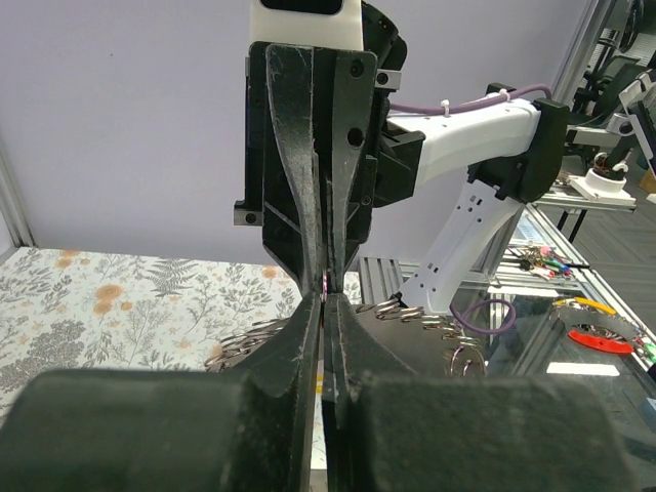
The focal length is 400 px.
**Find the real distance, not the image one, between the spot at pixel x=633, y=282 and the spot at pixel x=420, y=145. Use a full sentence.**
A straight line from the spot at pixel x=633, y=282 to the spot at pixel x=420, y=145 would be 2.830 meters long.

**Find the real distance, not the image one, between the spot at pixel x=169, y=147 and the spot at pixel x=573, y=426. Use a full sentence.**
A straight line from the spot at pixel x=169, y=147 to the spot at pixel x=573, y=426 would be 0.822 meters long.

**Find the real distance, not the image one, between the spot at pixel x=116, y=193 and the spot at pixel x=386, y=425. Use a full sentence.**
A straight line from the spot at pixel x=116, y=193 to the spot at pixel x=386, y=425 would be 0.903 meters long.

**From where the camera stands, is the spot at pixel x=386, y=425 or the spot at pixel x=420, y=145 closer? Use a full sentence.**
Comparing how far the spot at pixel x=386, y=425 and the spot at pixel x=420, y=145 are from the camera, the nearer is the spot at pixel x=386, y=425.

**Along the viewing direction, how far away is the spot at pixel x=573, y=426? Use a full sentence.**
The distance between the camera and the spot at pixel x=573, y=426 comes out to 0.031 meters.

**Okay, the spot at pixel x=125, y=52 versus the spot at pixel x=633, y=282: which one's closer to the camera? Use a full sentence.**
Of the spot at pixel x=125, y=52 and the spot at pixel x=633, y=282, the shallower in depth is the spot at pixel x=125, y=52.

